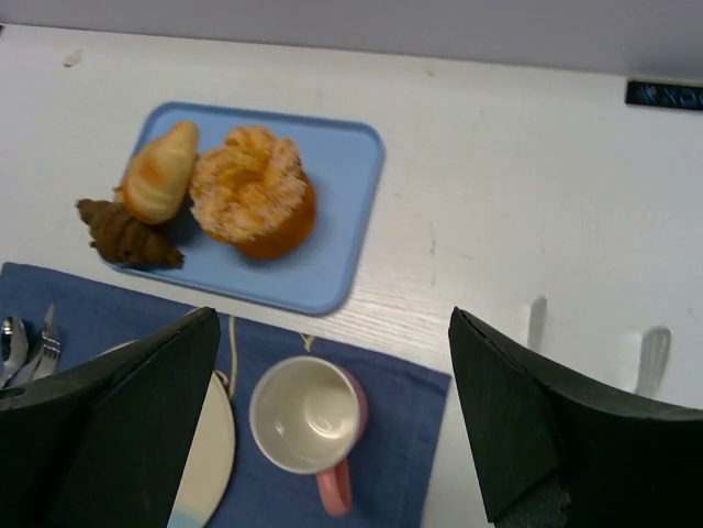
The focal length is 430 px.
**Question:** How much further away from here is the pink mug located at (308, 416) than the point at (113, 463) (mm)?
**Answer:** Close to 264 millimeters.

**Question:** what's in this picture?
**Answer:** a gripper's dark fingers are over a white table with a blue tray of baked goods, a pink mug and a plate on a dark blue cloth, and some cutlery.

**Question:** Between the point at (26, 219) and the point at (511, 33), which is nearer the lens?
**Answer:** The point at (511, 33), by the look of it.

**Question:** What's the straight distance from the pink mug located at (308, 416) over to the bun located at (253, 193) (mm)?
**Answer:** Close to 216 millimeters.

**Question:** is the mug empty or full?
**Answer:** the mug looks empty.

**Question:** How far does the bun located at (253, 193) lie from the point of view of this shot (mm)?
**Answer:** Estimated at 422 millimeters.

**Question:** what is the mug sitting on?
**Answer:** it's sitting on the dark blue cloth placemat.

